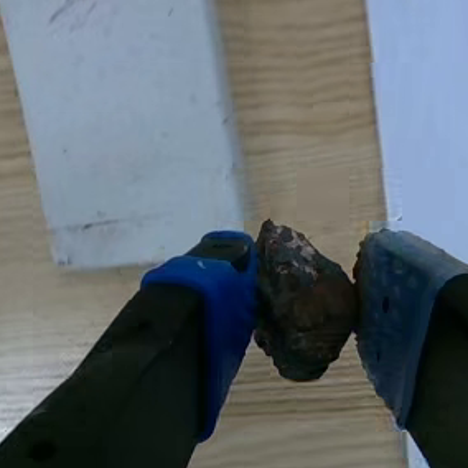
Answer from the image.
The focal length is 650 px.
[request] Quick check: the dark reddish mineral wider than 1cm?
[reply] yes
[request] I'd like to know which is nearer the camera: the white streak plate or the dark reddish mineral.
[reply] dark reddish mineral
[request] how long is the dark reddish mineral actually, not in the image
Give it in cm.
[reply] 3.2
